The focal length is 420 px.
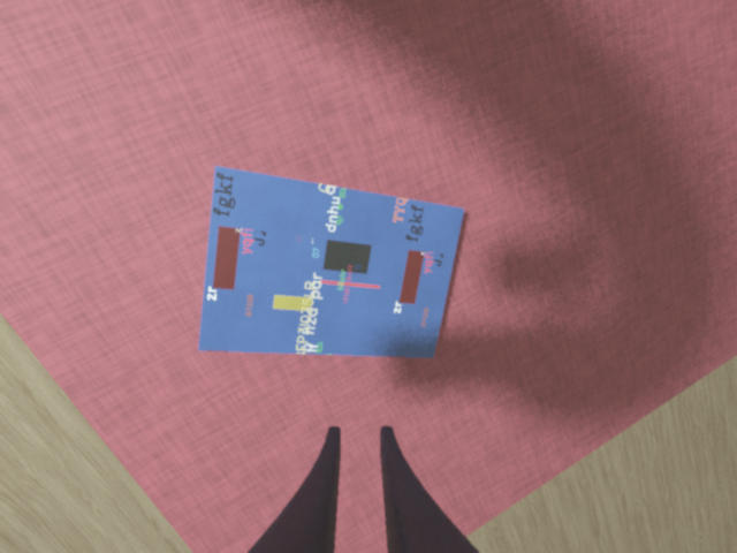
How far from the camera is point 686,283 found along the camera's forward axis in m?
0.462

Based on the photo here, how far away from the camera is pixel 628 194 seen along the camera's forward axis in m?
0.407

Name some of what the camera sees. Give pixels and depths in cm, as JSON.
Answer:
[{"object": "book", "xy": [324, 269], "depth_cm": 30.0}]

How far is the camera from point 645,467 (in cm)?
189.2

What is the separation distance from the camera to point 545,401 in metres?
0.437

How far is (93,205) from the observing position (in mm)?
272

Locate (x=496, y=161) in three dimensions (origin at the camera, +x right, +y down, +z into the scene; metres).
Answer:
(0.109, -0.098, 0.355)

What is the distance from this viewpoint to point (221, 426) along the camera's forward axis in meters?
0.334

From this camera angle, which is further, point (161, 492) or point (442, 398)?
point (442, 398)

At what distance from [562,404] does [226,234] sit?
0.384m

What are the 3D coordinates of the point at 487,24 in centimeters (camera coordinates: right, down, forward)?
(9.3, -19.6, 32.5)

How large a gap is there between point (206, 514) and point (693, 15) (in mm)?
617

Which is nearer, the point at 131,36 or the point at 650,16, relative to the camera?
the point at 131,36

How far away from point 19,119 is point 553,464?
55.6cm

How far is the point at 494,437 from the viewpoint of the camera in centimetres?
42.6

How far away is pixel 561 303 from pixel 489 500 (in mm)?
223

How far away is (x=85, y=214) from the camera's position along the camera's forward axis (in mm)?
272

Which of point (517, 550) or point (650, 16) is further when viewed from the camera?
point (517, 550)
